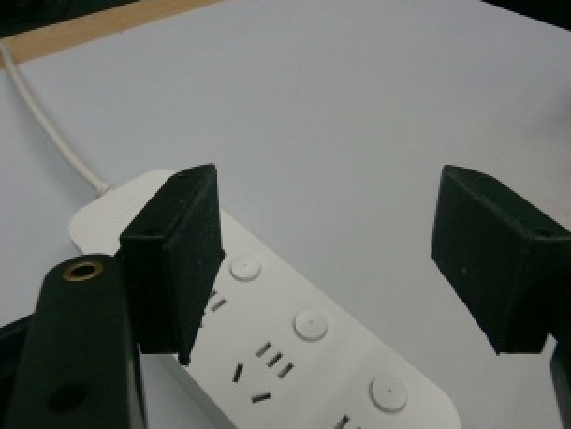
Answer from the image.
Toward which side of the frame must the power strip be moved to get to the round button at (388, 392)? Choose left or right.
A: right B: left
A
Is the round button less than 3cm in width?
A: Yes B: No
A
